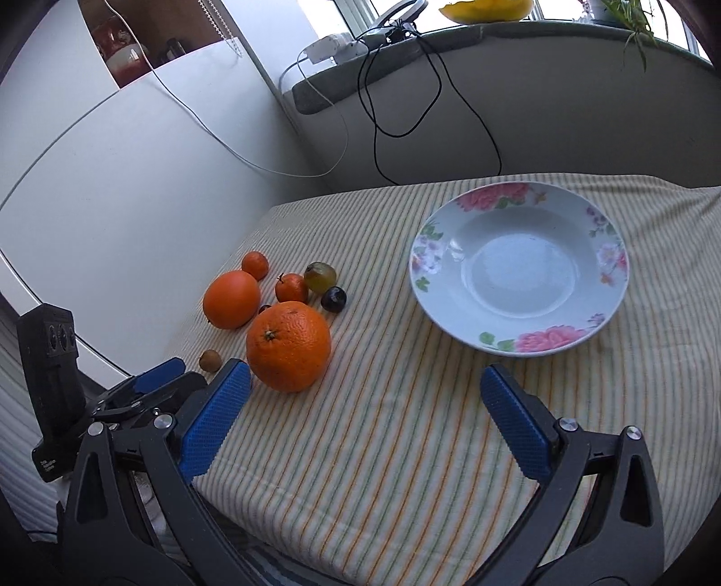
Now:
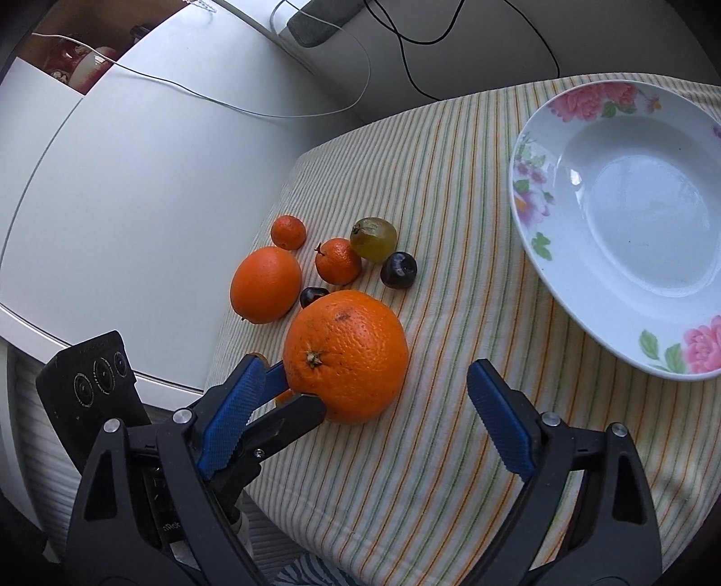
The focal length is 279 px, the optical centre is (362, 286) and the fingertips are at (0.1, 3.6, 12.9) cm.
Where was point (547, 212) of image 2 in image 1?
[433, 266]
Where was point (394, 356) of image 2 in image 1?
[322, 341]
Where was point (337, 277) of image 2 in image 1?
[289, 299]
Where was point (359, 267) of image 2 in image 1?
[306, 296]
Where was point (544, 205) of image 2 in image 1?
[432, 263]
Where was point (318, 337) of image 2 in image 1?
[275, 321]
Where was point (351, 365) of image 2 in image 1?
[293, 339]
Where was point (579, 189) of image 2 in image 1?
[461, 254]
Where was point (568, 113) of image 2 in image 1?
[470, 205]
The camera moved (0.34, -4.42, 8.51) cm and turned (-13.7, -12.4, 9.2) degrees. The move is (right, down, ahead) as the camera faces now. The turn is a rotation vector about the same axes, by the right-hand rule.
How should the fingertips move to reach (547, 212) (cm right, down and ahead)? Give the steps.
In image 1: (433, 266)
Lens distortion: too large to triangulate
Estimated depth ≈ 12.4 cm
Right of the camera ≈ 10.2 cm
Down from the camera ≈ -4.1 cm
Offset = (right, down, depth) - fingertips = (10.2, -4.1, 12.4) - (0.1, 3.6, 12.9) = (10.1, -7.7, -0.5) cm
Between the fingers? no
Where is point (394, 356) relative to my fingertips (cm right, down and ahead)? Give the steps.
In image 1: (322, 341)
Lens distortion: small
With the camera's turn undone = (322, 341) rotated by (13.7, 12.4, -9.2) degrees = (387, 274)
Disparity in y = 274 - 356 = -82 px
Pixels from centre = 274 - 286 = -12 px
Depth = (focal length × move down - pixels from centre × move ahead) / disparity = (279 × (-4.42) - (-12) × 8.51) / (-82) = (-1233.18 - (-102.12)) / (-82) = -1131.06 / (-82) = 13.8 cm
Right of the camera = (x - centre x) × depth / focal length = (394 - 362) × 13.8 / 279 = 1.6 cm
Down from the camera = (y - centre y) × depth / focal length = (356 - 286) × 13.8 / 279 = 3.5 cm
Offset = (right, down, depth) - fingertips = (1.6, 3.5, 13.8) - (0.1, 3.6, 12.9) = (1.5, -0.1, 0.9) cm
Between the fingers? maybe
